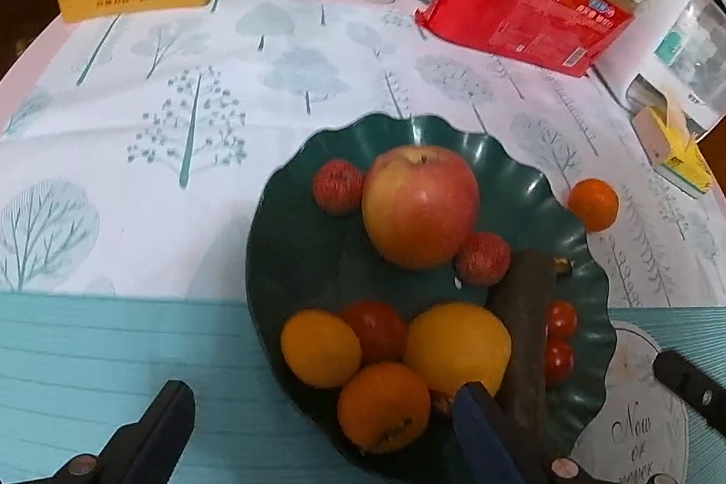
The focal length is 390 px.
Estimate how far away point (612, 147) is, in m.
0.357
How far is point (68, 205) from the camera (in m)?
0.211
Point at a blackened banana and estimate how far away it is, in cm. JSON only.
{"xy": [528, 337], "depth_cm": 18.1}
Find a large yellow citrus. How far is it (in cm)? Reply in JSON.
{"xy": [458, 350], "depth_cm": 15.7}
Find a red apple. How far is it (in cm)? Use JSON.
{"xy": [420, 204], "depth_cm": 18.1}
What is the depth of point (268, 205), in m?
0.203
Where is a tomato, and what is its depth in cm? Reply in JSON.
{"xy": [376, 331], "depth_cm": 17.4}
